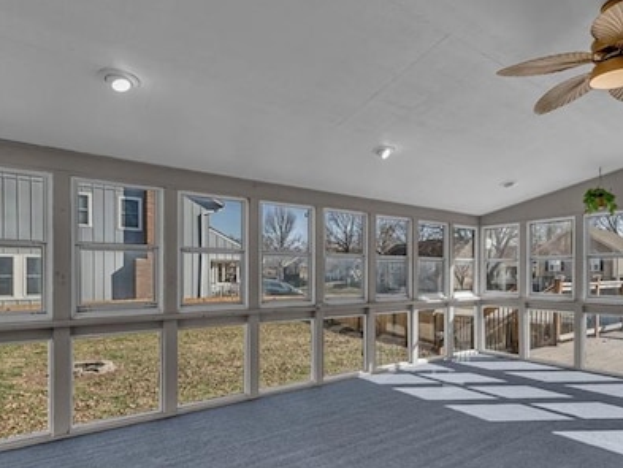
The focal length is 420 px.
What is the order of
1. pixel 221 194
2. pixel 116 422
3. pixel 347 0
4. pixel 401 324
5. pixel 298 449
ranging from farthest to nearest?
pixel 401 324 > pixel 221 194 > pixel 116 422 > pixel 298 449 > pixel 347 0

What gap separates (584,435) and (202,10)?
4340 mm

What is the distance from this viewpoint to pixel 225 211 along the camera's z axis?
528 centimetres

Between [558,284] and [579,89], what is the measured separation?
14.8ft

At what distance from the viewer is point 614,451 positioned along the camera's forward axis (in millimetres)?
2951

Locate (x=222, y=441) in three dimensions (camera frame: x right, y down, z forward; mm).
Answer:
(-760, 1860, 3764)

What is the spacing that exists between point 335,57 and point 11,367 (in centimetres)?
394

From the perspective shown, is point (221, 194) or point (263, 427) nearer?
point (263, 427)

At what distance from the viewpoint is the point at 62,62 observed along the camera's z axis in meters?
3.11

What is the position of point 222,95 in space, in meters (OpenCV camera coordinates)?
(-0.64, -1.05, 3.55)

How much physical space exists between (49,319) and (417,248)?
4849 mm

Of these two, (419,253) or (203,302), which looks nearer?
(203,302)

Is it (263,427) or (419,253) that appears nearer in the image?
(263,427)

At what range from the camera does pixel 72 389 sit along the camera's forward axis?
4.23 m

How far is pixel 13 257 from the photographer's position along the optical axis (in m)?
4.25

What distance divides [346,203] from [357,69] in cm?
294

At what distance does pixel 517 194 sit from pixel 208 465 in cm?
557

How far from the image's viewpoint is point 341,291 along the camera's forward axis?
6.02m

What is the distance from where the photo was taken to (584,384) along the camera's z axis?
4.81 meters

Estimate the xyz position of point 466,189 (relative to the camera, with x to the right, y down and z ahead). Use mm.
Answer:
(2315, -643, 5991)

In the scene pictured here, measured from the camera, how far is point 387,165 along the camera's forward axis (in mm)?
5059

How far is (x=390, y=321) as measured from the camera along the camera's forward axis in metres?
6.47

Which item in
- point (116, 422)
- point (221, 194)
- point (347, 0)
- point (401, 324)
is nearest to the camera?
point (347, 0)
